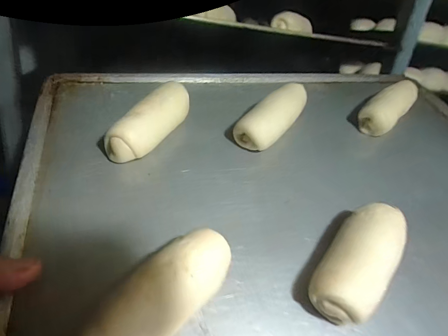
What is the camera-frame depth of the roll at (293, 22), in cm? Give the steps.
Edges: (271, 19), (312, 27)
True span across the line of sight ≈ 6.0 cm
Apparent span = sqrt((312 - 271)^2 + (27 - 19)^2) = 42 px
Focal length ≈ 310 px
Distance = focal length * true span / apparent span = 310 * 6.0 / 42 = 44.3 cm
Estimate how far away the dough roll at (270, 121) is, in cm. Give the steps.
Edges: (238, 145), (304, 86)
True span across the line of sight ≈ 8.5 cm
Apparent span = sqrt((304 - 238)^2 + (145 - 86)^2) = 89 px
Distance = focal length * true span / apparent span = 310 * 8.5 / 89 = 29.6 cm
